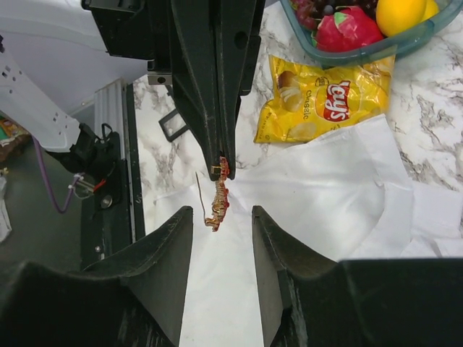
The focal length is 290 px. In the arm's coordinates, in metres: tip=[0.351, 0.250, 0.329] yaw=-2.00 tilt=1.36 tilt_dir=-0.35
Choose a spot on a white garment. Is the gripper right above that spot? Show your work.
White garment: at (340, 191)
Going straight down, the gripper lands at: (305, 279)
Gap right in the picture: about 0.070 m
Gap up in the picture: about 0.123 m
Picture right, in the arm's axes = (cos(yaw), sin(yaw)) = (cos(-2.00), sin(-2.00)) = (-0.416, -0.909)
Picture up, in the arm's axes = (-sin(yaw), cos(yaw)) = (0.909, -0.416)
Move = gap right * picture right + gap up * picture up = 0.070 * (-0.416, -0.909) + 0.123 * (0.909, -0.416) = (0.083, -0.115) m
Goal = tip + move = (0.351, 0.250) + (0.083, -0.115) = (0.434, 0.135) m
Length of the move = sqrt(0.083^2 + (-0.115)^2) = 0.142 m
Lined up (within 0.02 m)? 0.142 >= 0.02, so no
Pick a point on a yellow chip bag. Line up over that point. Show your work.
Yellow chip bag: at (317, 100)
Going straight down, the gripper lands at: (305, 279)
Gap right in the picture: about 0.061 m
Gap up in the picture: about 0.287 m
Picture right, in the arm's axes = (cos(yaw), sin(yaw)) = (cos(-2.00), sin(-2.00)) = (-0.416, -0.909)
Picture up, in the arm's axes = (-sin(yaw), cos(yaw)) = (0.909, -0.416)
Move = gap right * picture right + gap up * picture up = 0.061 * (-0.416, -0.909) + 0.287 * (0.909, -0.416) = (0.236, -0.175) m
Goal = tip + move = (0.351, 0.250) + (0.236, -0.175) = (0.587, 0.075) m
Length of the move = sqrt(0.236^2 + (-0.175)^2) = 0.294 m
Lined up to begin with (within 0.02 m)? 0.294 >= 0.02, so no
